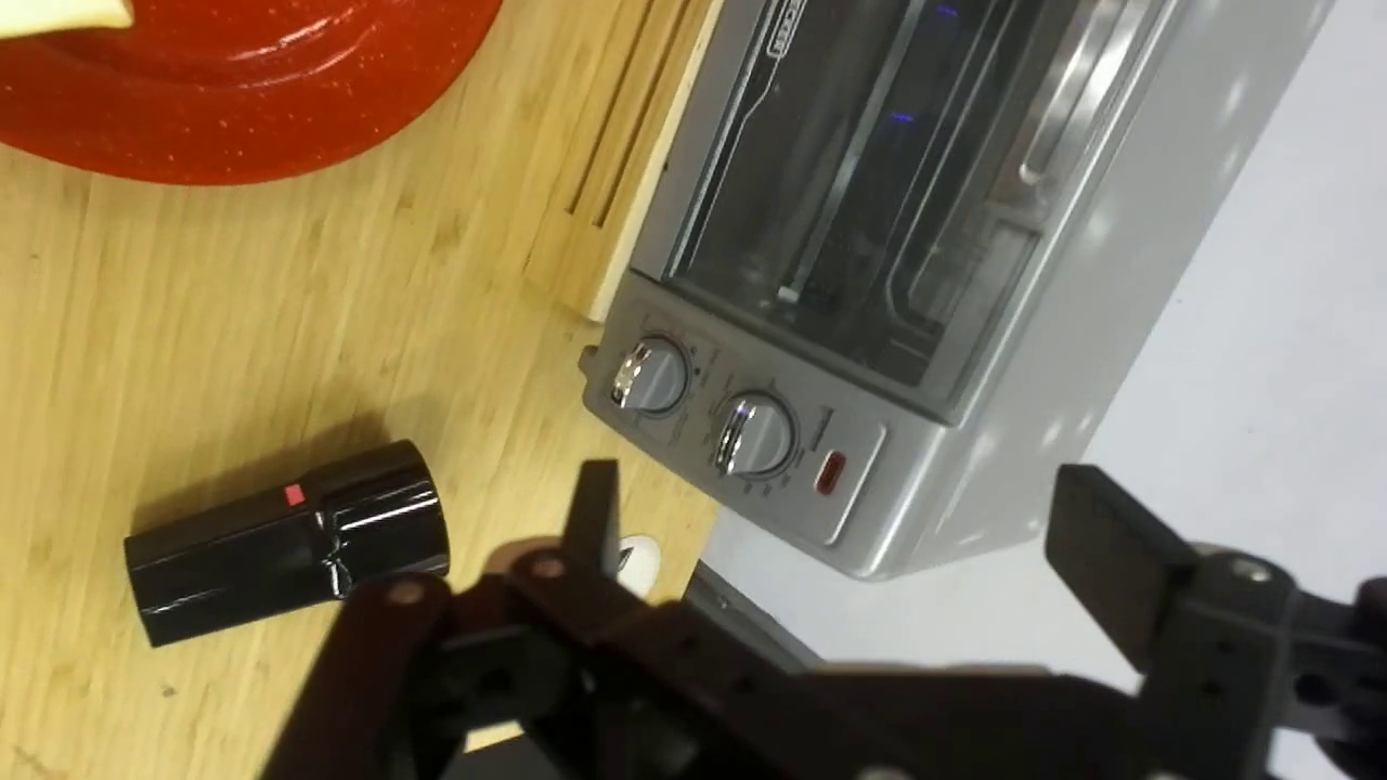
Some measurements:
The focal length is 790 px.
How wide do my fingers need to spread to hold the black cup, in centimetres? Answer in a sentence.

The real-world width of the black cup is close to 5.9 centimeters.

